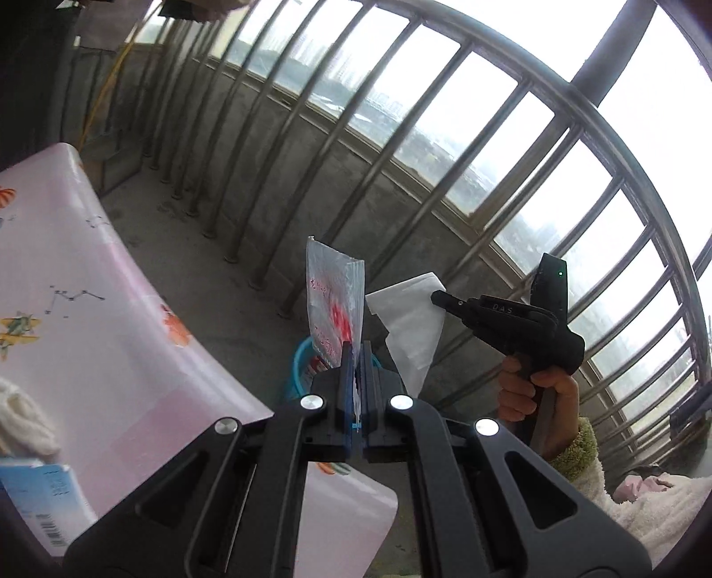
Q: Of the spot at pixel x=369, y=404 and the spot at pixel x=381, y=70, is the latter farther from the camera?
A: yes
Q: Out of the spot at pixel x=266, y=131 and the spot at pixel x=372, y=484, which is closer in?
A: It's the spot at pixel x=372, y=484.
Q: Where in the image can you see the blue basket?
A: x=299, y=361
